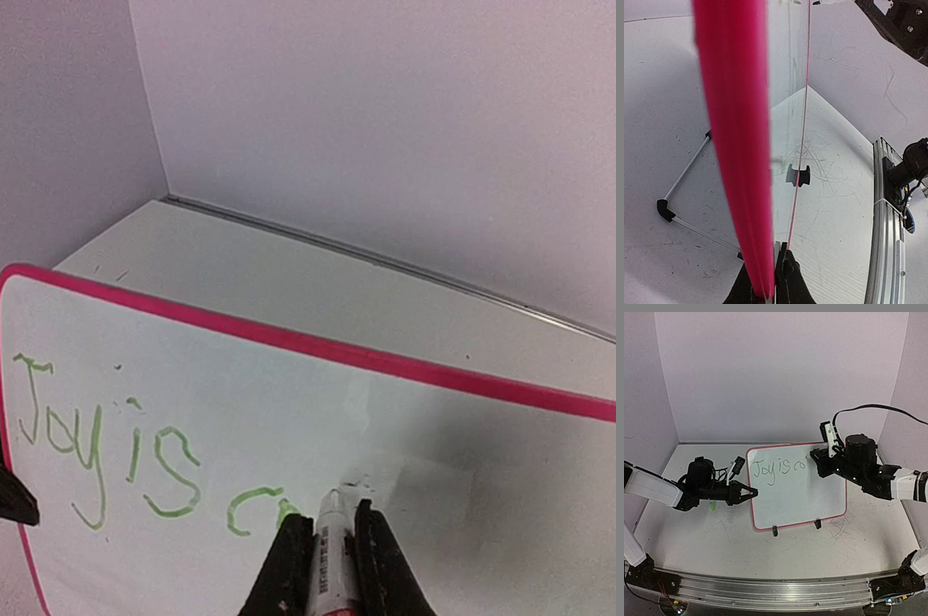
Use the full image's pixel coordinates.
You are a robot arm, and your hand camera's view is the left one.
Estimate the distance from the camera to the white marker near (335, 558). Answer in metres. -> It's roughly 0.076 m from the lens.
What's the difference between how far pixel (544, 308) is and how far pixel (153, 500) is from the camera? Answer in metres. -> The gap is 0.338 m.
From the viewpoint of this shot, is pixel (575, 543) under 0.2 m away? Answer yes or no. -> Yes
